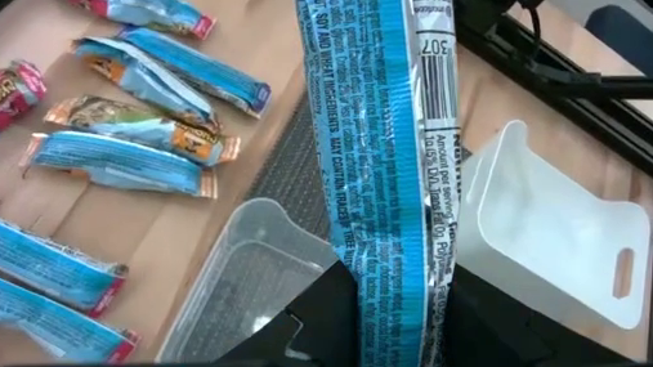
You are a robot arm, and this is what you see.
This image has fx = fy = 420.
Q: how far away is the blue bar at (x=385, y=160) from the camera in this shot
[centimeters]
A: 8.3cm
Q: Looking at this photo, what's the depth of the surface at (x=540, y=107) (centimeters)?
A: 52.2cm
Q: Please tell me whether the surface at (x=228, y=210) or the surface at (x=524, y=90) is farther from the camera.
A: the surface at (x=524, y=90)
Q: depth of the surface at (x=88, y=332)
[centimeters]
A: 28.1cm
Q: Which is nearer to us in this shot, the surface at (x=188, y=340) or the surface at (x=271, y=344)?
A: the surface at (x=271, y=344)
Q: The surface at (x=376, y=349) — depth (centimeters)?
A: 8.4cm
